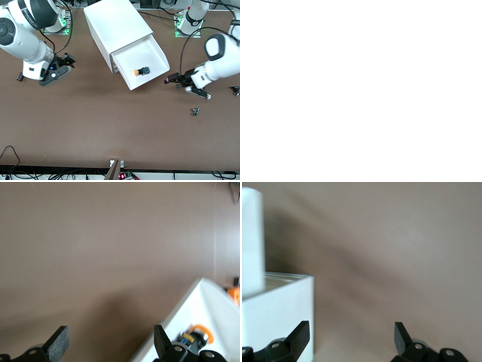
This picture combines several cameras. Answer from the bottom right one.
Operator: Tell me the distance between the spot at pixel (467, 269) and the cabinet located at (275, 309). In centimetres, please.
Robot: About 54.2 cm, straight-line.
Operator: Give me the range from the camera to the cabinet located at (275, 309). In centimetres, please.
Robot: Estimated at 35.2 cm.
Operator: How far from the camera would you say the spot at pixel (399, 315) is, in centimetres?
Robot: 49.7 cm from the camera.
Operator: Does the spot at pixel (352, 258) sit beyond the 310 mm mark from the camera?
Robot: Yes.
